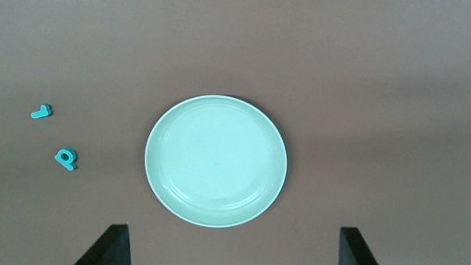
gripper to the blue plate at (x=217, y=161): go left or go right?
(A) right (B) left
B
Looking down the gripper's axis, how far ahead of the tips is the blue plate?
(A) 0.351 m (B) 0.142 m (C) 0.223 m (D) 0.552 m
A
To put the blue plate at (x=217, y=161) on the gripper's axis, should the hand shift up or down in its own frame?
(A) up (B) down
B
